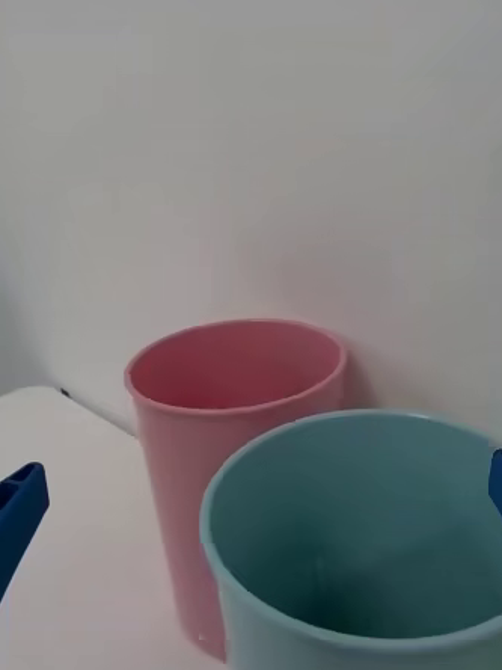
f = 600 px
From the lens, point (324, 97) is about 41.2 centimeters away.
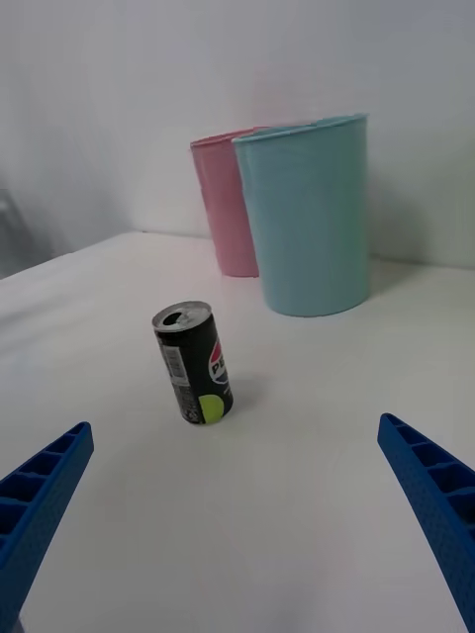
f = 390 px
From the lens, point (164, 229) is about 105.1 centimeters away.
